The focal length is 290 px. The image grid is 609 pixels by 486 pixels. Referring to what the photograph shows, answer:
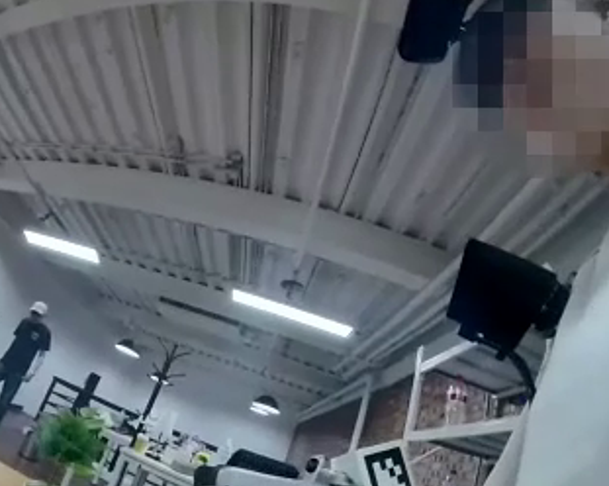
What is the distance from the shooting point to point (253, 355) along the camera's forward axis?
502.3 cm

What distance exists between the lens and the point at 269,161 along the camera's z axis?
2.671 meters

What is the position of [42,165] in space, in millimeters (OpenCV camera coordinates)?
(-3094, -1231, 2898)

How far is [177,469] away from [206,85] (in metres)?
3.028

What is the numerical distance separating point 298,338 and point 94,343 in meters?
3.666

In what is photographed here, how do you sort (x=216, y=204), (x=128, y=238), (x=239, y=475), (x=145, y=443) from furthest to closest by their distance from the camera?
(x=128, y=238) → (x=216, y=204) → (x=145, y=443) → (x=239, y=475)

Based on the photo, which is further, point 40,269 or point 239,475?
point 40,269

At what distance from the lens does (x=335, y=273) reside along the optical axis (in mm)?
3533

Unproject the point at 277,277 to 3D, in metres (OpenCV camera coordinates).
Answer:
(-0.350, 0.439, 3.917)

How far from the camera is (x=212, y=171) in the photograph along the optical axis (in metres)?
2.811

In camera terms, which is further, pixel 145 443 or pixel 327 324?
pixel 327 324

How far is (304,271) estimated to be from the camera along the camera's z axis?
3.623 metres

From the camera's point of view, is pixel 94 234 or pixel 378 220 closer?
pixel 378 220

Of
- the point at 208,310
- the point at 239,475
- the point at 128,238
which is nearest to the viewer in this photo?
the point at 239,475

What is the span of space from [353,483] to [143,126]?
3011 mm

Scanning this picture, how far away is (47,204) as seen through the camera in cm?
331.7

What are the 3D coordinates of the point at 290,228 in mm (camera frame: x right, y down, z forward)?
(-120, -133, 2764)

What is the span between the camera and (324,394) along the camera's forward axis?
5.003 metres

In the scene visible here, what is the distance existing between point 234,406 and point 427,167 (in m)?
4.537

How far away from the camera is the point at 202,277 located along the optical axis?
427.8 cm

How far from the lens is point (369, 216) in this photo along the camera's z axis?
9.647 feet

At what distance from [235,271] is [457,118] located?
3.040 m

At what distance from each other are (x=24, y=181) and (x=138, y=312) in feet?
9.708
